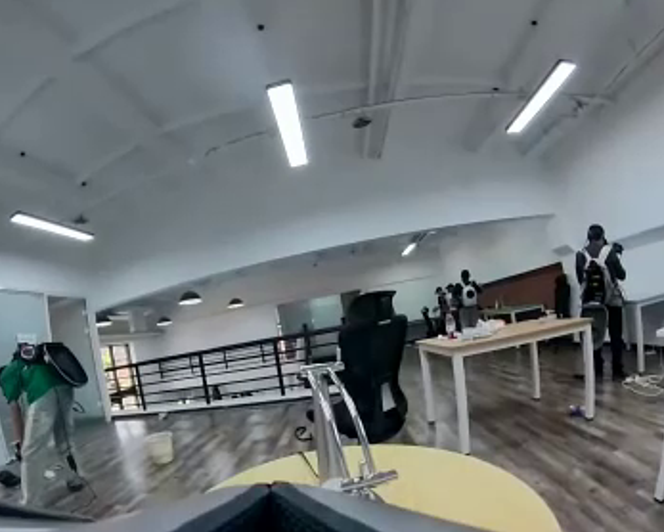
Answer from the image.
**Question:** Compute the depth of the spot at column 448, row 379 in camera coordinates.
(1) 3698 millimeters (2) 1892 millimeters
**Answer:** (1) 3698 millimeters

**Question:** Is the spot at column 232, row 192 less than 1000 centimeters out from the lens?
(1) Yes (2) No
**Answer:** (1) Yes

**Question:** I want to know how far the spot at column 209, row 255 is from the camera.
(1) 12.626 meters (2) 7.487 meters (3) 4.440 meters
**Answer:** (3) 4.440 meters

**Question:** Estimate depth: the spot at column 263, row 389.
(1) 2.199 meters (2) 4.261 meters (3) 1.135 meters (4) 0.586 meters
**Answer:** (2) 4.261 meters

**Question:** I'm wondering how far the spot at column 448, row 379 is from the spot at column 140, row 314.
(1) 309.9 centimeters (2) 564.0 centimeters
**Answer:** (2) 564.0 centimeters

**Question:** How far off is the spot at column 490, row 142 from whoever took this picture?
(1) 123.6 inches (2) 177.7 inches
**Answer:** (2) 177.7 inches

